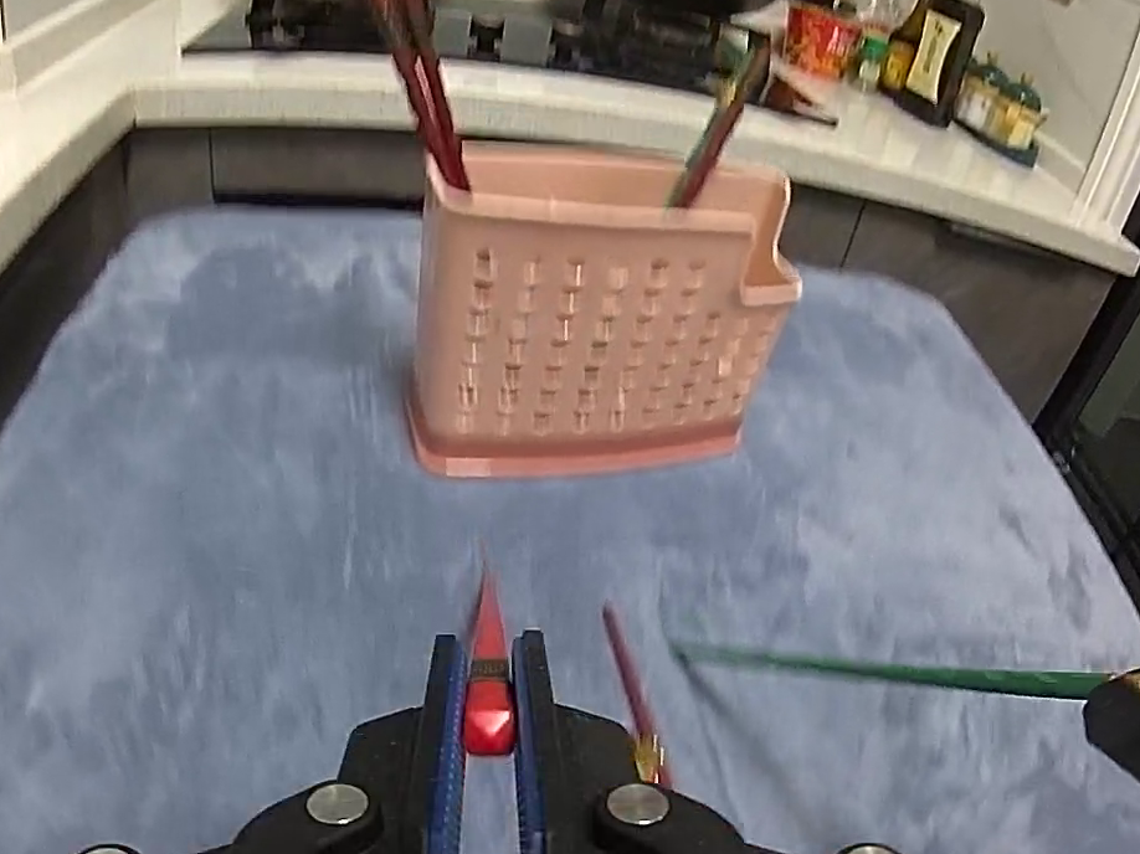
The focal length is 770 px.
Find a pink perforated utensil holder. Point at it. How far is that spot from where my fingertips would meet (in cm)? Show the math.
Where the fingertips would meet: at (486, 656), depth ≈ 13.1 cm
Pink perforated utensil holder: at (586, 323), depth ≈ 33.3 cm
Ahead = object depth - fingertip depth = 33.3 - 13.1 = 20.2 cm
Right of the fingertips ≈ 4.4 cm
Down from the fingertips ≈ -9.4 cm
Total distance = √(ahead² + right² + down²) = √(20.2² + 4.4² + (-9.4)²) = 22.7 cm
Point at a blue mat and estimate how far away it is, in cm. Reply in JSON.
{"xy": [189, 521], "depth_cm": 33.8}
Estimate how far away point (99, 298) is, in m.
0.452
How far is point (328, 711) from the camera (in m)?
0.283
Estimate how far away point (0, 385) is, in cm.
46.8
